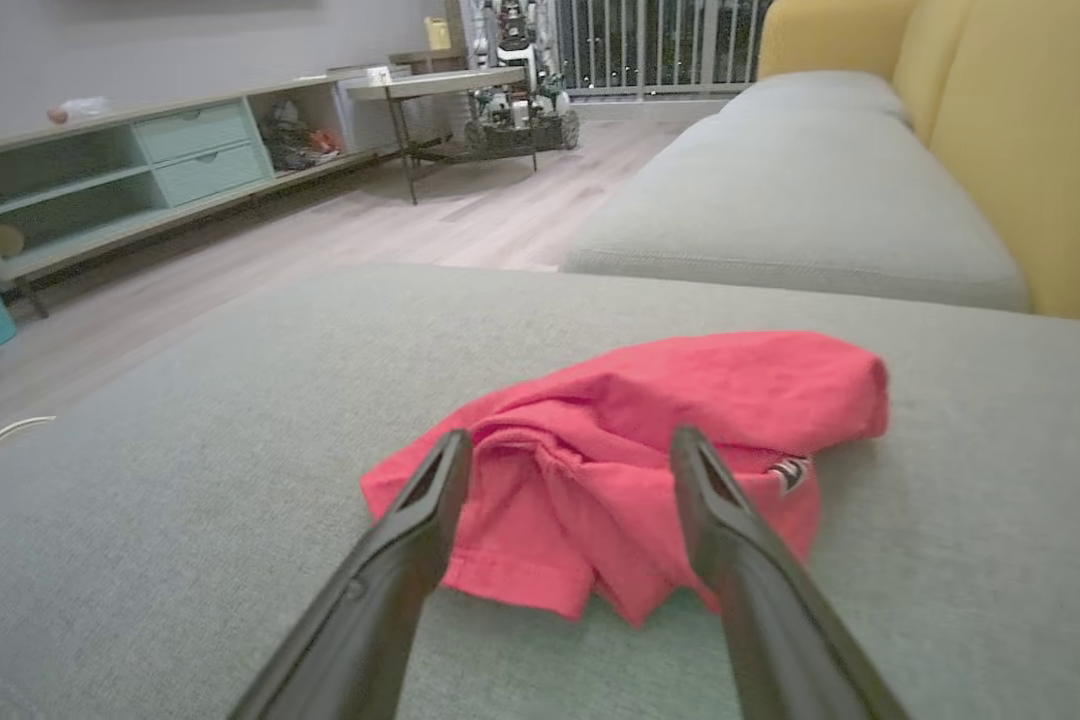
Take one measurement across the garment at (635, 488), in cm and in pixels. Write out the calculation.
Physical size ≈ 10.0 cm
Edges: (607, 353), (660, 604)
Size in pixels = √((660 - 607)² + (604 - 353)²) = 257 px
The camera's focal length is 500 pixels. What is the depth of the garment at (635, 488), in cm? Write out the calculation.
Depth = focal length × physical size / size in pixels = 500 × 10.0 / 257 = 19.5 cm
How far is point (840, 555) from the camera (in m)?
0.205
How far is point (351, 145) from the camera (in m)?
2.248
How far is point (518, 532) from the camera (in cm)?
20.0
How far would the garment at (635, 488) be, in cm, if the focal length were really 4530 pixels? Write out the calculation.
Depth = focal length × physical size / size in pixels = 4530 × 10.0 / 257 = 176.3 cm
